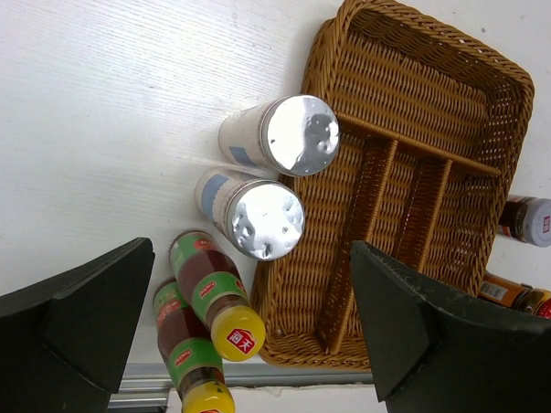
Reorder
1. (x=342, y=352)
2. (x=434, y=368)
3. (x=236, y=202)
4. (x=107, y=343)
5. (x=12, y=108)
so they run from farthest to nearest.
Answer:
(x=342, y=352)
(x=12, y=108)
(x=236, y=202)
(x=107, y=343)
(x=434, y=368)

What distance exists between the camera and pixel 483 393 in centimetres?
6.2

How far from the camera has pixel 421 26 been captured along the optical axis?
0.384 meters

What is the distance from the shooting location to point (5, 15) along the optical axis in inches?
11.70

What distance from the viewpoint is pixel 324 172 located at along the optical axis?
428mm

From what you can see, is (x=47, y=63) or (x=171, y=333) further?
(x=47, y=63)

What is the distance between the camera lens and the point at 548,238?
0.459 meters

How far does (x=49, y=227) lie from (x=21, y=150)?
0.249ft

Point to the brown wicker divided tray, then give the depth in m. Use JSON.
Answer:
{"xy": [415, 95], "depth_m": 0.457}

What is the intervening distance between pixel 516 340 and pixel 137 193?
0.355m

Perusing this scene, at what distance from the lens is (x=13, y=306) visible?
75mm

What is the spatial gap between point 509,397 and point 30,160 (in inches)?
14.92

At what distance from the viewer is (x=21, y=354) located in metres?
0.070

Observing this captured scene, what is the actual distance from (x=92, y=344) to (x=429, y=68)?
1.577 ft

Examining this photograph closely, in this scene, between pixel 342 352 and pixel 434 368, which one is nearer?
pixel 434 368

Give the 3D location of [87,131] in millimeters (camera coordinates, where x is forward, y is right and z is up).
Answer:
(334, -180, 72)

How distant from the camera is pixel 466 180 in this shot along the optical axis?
0.505 meters

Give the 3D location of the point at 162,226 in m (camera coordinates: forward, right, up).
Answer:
(0.374, -0.119, -0.021)

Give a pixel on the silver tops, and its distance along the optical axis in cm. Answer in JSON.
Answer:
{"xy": [264, 218], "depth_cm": 25.4}
